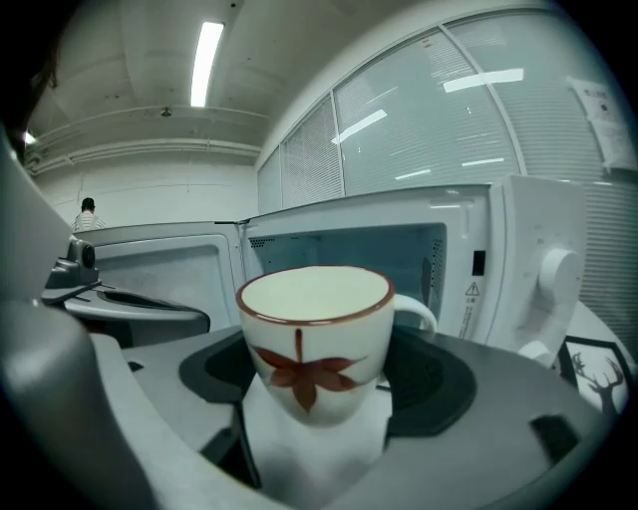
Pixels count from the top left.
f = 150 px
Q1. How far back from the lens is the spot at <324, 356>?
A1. I'd estimate 4.8 centimeters.

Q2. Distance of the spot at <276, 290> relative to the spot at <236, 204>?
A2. Roughly 313.7 centimeters.

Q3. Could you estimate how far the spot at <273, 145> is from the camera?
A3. I'd estimate 199.2 centimeters.

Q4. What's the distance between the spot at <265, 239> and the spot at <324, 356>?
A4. Somewhere around 26.6 centimeters.

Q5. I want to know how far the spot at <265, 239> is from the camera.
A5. 28.4 centimeters from the camera.

